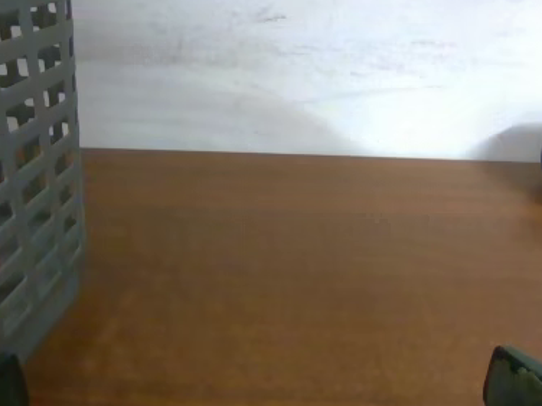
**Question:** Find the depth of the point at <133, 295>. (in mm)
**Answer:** 367 mm

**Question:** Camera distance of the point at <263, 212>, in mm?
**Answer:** 485 mm

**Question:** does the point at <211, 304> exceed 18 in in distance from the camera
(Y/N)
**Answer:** N

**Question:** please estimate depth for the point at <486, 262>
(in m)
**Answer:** 0.411 m

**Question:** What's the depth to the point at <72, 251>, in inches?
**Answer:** 13.7 in

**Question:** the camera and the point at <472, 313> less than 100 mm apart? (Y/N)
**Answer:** N

